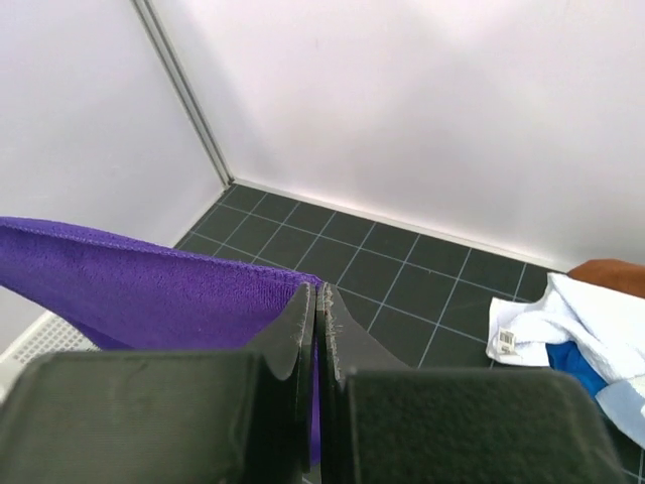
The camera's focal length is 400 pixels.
1. Say the depth of the spot at <61, 157>. Use cm. A rough figure will do. Tell me briefly.
75 cm or so.
2. What's the range from the camera to the spot at <398, 224> (cm)? A rough figure will do. Tell me briefly.
Around 88 cm.
3. the depth at the spot at <190, 183> (cm)? A rough figure will do. Tell me briefly.
Approximately 104 cm.
4. The spot at <578, 180> — depth (cm)? A rough figure will do. Tell me briefly.
Estimated at 61 cm.
5. checking depth order, the spot at <597, 192> or the spot at <339, 180> nearer the camera? Answer in a sentence.
That would be the spot at <597, 192>.
6. Compute the norm of the vector from the spot at <339, 180> to the spot at <190, 183>. Use cm. A rough figure will do. Tell me briefly.
About 41 cm apart.
7. What is the Euclidean distance between the spot at <61, 157> and the spot at <85, 222> (cm)? A rough figure will do. Answer in a sentence.
I'd say 14 cm.
8. distance camera the spot at <85, 222>
Use cm. A rough figure will do. Answer in a sentence.
I'd say 83 cm.
